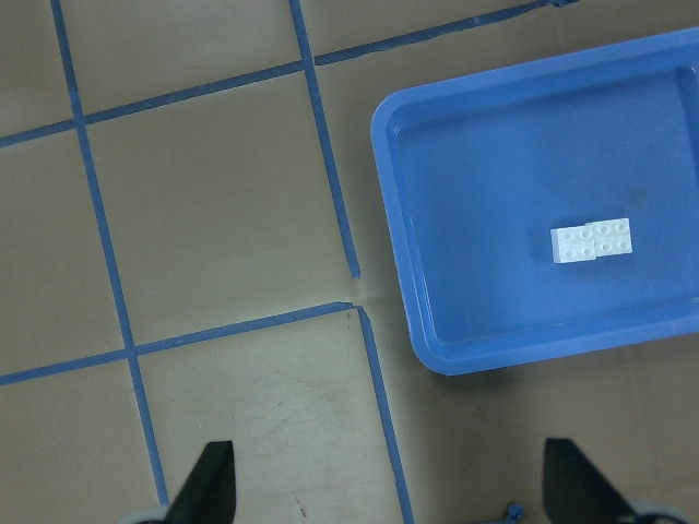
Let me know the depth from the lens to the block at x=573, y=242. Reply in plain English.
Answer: Maybe 0.463 metres.
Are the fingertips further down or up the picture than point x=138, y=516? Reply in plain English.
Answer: In the picture, the fingertips appear further up.
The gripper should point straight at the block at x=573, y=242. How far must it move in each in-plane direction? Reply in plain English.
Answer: The move is 0.191 metres right and 0.044 metres up.
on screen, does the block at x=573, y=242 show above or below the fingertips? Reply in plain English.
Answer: The block at x=573, y=242 appears above the fingertips in the shot.
